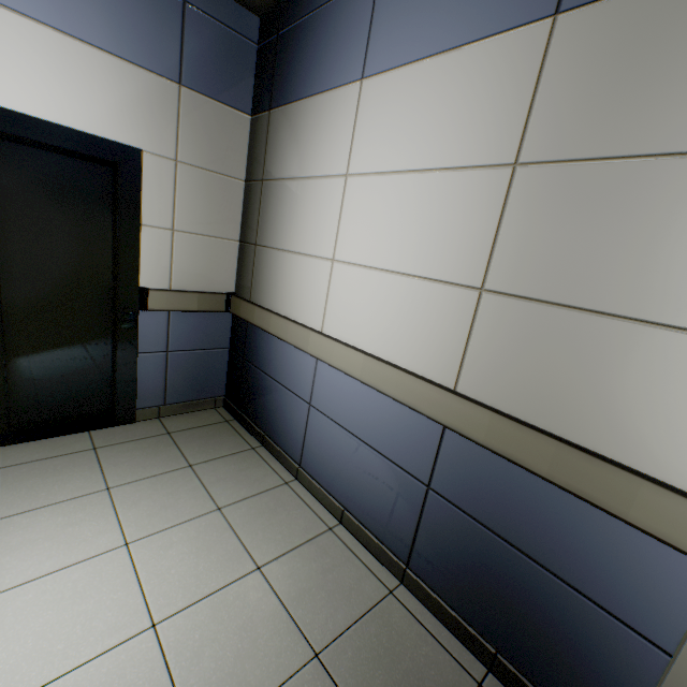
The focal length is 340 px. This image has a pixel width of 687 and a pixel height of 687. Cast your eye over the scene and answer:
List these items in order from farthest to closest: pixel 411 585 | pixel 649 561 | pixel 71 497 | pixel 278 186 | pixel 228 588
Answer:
pixel 278 186
pixel 71 497
pixel 411 585
pixel 228 588
pixel 649 561

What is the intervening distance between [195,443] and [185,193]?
6.48 feet

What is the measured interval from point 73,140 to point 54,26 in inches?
22.8

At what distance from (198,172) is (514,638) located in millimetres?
3414

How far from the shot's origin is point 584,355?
1226mm

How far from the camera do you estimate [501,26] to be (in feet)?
4.52

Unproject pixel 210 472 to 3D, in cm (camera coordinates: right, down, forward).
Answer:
(-95, 93, 246)

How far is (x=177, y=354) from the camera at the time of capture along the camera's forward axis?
3000 mm

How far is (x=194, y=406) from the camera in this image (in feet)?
10.6

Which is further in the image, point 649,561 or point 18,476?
point 18,476

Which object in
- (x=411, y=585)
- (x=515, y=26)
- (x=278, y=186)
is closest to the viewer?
(x=515, y=26)

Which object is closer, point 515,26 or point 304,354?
point 515,26

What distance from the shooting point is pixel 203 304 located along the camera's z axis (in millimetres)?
2969

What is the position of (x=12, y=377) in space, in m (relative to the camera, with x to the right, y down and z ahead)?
(-2.31, 0.24, 2.39)

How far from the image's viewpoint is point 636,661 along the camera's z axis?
1.16m

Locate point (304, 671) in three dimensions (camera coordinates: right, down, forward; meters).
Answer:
(-0.16, 1.34, 1.40)

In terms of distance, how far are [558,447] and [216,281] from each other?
109 inches

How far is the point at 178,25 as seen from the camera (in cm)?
234

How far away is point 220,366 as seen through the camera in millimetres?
3309

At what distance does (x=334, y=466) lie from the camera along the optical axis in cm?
225

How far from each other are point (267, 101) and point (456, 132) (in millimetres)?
1792

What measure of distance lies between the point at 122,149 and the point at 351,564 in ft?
9.83

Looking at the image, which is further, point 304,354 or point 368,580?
point 304,354
